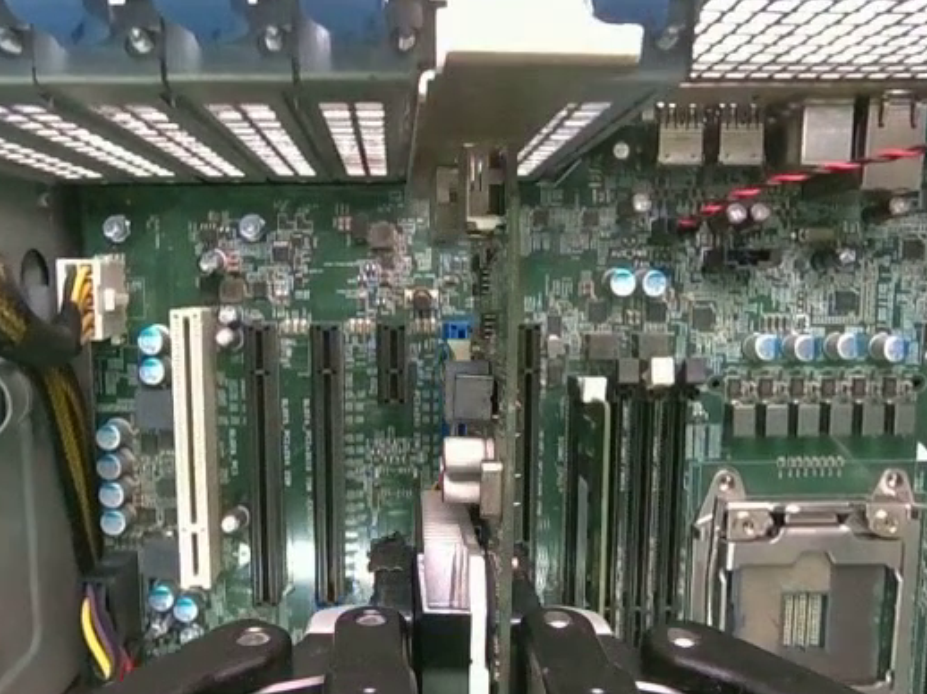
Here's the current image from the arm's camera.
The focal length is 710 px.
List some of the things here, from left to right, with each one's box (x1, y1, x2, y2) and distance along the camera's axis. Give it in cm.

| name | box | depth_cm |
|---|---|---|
| silver capacitor | [95, 417, 134, 451] | 21.7 |
| silver capacitor | [95, 447, 136, 481] | 21.7 |
| white PCI slot | [170, 308, 220, 588] | 20.8 |
| black PCIe slot | [245, 324, 286, 605] | 21.3 |
| black PCIe slot | [310, 324, 345, 605] | 22.1 |
| black PCIe slot | [376, 324, 410, 404] | 21.7 |
| black PCIe slot | [517, 324, 542, 544] | 22.3 |
| silver capacitor | [743, 333, 780, 363] | 21.5 |
| silver capacitor | [780, 333, 816, 363] | 21.5 |
| silver capacitor | [823, 331, 859, 361] | 21.6 |
| silver capacitor | [868, 331, 907, 365] | 21.6 |

